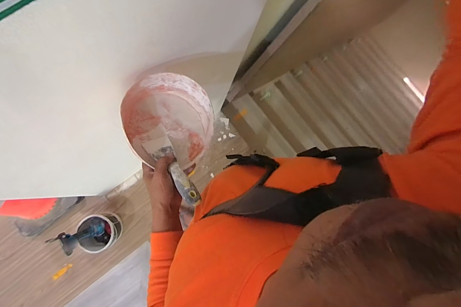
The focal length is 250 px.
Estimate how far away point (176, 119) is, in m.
0.521
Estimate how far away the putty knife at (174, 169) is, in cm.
50.7
